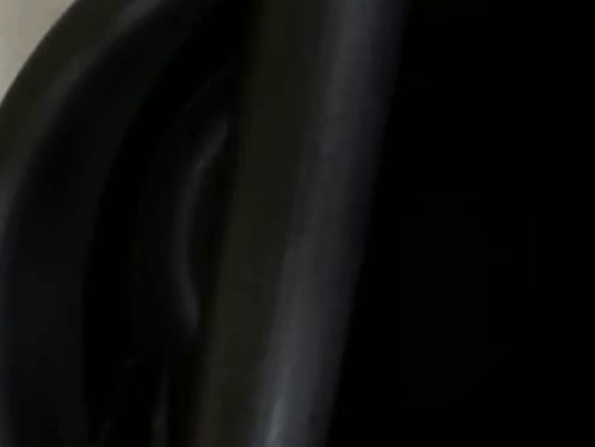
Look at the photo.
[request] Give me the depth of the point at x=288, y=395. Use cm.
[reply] approximately 16.3cm
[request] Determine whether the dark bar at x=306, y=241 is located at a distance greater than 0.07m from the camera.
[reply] yep
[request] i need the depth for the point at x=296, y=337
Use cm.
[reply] approximately 16.1cm
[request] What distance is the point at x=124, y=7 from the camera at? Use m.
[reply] approximately 0.159m
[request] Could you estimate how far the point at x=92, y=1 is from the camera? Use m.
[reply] approximately 0.160m
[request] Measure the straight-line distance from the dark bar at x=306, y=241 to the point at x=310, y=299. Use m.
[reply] approximately 0.010m
